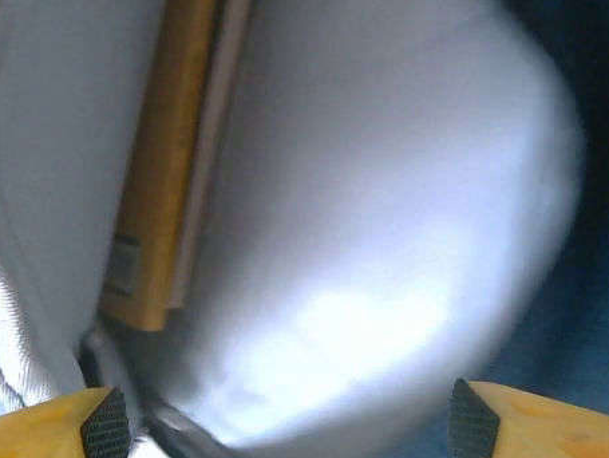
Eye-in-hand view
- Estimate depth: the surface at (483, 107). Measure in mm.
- 223 mm.
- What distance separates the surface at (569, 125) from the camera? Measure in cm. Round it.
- Its depth is about 20 cm.
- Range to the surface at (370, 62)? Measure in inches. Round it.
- Roughly 10 in.
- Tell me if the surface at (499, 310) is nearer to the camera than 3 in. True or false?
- false
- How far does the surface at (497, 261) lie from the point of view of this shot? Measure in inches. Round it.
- Around 8 in.
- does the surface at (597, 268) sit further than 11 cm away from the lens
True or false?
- true
